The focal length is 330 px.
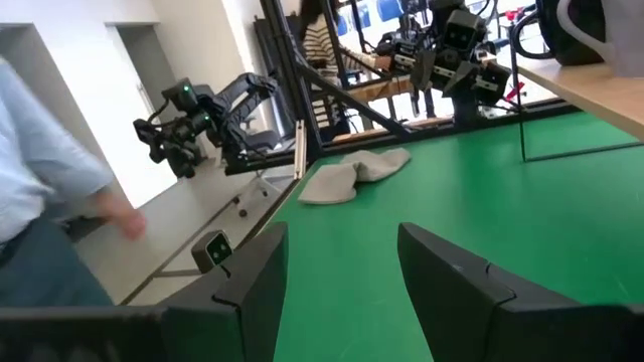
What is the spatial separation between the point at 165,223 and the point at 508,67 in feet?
10.906

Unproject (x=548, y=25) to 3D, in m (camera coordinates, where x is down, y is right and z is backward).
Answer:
(-0.173, 0.251, -0.358)

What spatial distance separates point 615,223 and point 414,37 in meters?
0.379

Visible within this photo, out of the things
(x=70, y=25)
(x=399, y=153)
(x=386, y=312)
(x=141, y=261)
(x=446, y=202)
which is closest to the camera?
(x=386, y=312)

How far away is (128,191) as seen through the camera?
367.4cm

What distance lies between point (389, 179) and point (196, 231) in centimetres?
258.1

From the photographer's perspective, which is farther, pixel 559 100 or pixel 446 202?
pixel 559 100

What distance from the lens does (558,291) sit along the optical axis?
274 millimetres

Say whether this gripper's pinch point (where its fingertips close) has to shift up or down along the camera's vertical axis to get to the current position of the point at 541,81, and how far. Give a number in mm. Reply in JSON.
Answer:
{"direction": "up", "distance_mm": 129}

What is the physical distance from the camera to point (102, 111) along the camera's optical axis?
11.450ft

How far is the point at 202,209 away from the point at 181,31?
2.148 metres

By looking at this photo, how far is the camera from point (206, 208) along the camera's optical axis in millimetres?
3261

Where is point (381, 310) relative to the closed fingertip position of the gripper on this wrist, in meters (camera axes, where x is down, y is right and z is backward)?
(0.105, 0.047, -0.203)

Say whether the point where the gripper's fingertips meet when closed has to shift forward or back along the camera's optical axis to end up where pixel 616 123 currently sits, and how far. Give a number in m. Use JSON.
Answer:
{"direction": "forward", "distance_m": 0.111}

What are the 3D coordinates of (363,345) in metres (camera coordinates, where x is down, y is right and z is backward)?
(0.142, 0.036, -0.281)

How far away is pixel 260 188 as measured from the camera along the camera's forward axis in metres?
2.716

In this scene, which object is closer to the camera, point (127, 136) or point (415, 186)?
point (415, 186)

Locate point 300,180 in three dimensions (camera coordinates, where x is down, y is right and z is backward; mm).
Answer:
(-3, -47, -714)

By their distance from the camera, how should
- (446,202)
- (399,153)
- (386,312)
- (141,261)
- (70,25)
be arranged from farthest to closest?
(70,25) > (141,261) > (399,153) > (446,202) > (386,312)

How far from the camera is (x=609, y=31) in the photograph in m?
0.271

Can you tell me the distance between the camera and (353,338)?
0.291m

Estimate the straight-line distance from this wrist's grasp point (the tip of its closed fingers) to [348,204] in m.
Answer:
0.431

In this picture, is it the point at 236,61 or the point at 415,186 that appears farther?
the point at 236,61

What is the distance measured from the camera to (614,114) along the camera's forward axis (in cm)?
22.1

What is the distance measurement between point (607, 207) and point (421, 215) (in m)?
0.199

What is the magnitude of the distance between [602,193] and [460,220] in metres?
0.160

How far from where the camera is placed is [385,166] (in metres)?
0.622
